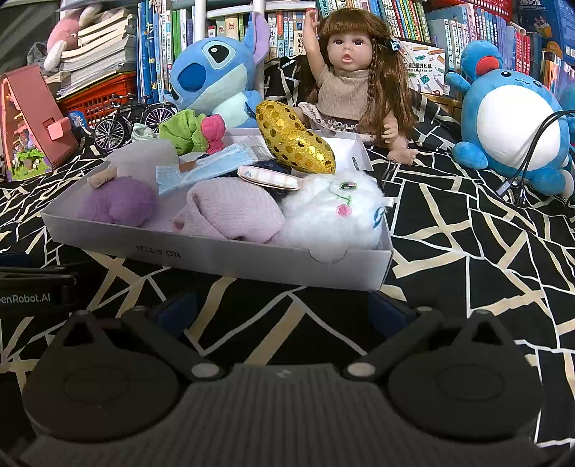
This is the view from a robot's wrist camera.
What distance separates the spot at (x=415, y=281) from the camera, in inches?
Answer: Close to 6.5 in.
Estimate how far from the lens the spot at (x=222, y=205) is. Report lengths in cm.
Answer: Estimated at 16.9 cm.
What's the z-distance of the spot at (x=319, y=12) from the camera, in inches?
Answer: It's 14.3 in away.
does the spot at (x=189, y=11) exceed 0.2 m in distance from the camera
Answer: yes
